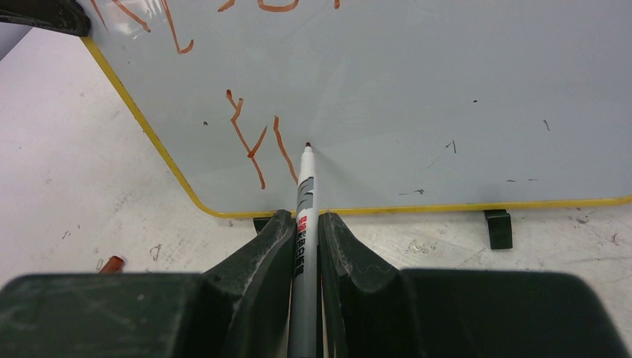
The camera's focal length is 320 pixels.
The cap at (112, 263) — depth?
1: 285 millimetres
2: 153 millimetres
1

The grey marker at (304, 190) — depth?
1: 153 millimetres
2: 267 millimetres
3: 809 millimetres
4: 464 millimetres
1

The spot at (277, 338) — depth?
1: 75 millimetres
2: 156 millimetres
3: 674 millimetres
4: 324 millimetres
1

The spot at (363, 94) — depth?
1: 169 millimetres
2: 368 millimetres
1

The spot at (562, 203) — depth?
1: 21 millimetres
2: 197 millimetres
3: 44 millimetres
4: 93 millimetres
2

The spot at (116, 20) — depth?
1: 163 millimetres
2: 318 millimetres
3: 620 millimetres
4: 84 millimetres
1

Guess how far the spot at (330, 42) is from the lens.
1: 302 millimetres
2: 153 millimetres
3: 78 millimetres
2

